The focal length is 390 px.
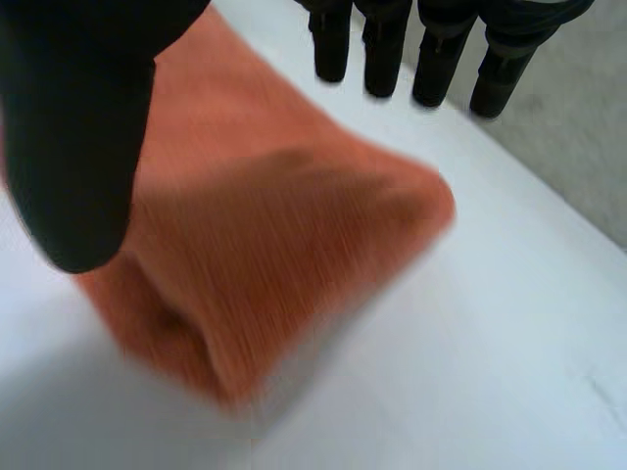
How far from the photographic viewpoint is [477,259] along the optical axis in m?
0.293

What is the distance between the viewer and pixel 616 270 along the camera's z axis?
461 mm

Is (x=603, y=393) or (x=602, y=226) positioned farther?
(x=602, y=226)

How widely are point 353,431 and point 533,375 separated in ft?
0.468

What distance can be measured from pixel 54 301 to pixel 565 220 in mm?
556

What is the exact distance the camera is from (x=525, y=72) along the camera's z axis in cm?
55.5

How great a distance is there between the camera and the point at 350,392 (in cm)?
16.2

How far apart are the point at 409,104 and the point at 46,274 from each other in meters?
0.454

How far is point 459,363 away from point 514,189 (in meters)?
0.340

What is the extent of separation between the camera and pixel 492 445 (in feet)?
0.592

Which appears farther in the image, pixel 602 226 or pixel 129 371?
pixel 602 226

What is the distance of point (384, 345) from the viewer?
0.189 metres

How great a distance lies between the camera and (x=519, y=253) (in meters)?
0.342

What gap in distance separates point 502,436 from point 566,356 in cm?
11.4

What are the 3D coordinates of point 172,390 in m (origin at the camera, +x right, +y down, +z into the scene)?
(-0.046, 0.053, 0.129)

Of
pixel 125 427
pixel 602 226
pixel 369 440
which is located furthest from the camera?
pixel 602 226

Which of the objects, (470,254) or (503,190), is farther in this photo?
(503,190)

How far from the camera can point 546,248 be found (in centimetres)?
38.5

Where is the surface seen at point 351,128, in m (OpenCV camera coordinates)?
(0.036, -0.091, 0.341)

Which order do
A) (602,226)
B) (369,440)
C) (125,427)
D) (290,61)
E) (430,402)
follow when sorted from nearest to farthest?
(125,427)
(369,440)
(430,402)
(290,61)
(602,226)

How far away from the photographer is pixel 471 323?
235 millimetres

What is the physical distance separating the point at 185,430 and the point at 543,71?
632 millimetres

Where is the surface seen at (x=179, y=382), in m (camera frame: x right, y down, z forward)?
(-0.045, 0.052, 0.132)
